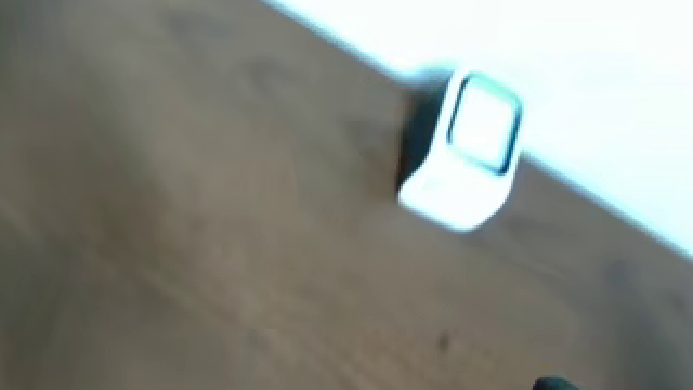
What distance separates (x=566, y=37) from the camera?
69.6 centimetres

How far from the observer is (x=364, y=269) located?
625 mm

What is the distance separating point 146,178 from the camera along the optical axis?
0.540m

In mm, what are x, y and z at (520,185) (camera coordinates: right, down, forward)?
(184, -12, 804)

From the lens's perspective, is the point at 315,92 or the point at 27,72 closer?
the point at 27,72

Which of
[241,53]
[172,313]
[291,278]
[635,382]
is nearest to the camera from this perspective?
[172,313]

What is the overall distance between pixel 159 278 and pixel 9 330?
11.4cm

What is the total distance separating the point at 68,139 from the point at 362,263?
0.890ft

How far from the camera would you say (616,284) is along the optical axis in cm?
81.4

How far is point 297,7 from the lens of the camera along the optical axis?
0.716 meters

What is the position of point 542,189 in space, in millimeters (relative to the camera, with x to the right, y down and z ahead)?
(210, -7, 822)

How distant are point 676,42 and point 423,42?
0.222 meters

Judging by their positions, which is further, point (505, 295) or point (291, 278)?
point (505, 295)

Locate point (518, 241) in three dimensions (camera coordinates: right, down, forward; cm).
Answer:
(17.0, 4.7, 75.9)

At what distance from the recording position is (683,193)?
32.97 inches

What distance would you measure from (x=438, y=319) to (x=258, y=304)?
0.180 m

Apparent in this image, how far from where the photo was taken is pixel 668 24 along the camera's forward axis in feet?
2.184

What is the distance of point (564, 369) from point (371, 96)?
0.320 meters

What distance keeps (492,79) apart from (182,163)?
0.345 metres

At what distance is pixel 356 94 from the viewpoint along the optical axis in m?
0.726

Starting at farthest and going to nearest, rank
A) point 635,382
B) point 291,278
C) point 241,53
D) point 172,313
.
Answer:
point 635,382, point 241,53, point 291,278, point 172,313

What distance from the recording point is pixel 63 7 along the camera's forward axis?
568 mm

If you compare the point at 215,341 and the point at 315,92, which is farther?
the point at 315,92
